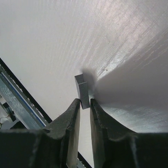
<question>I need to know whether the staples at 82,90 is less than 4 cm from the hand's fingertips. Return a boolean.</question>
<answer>true</answer>
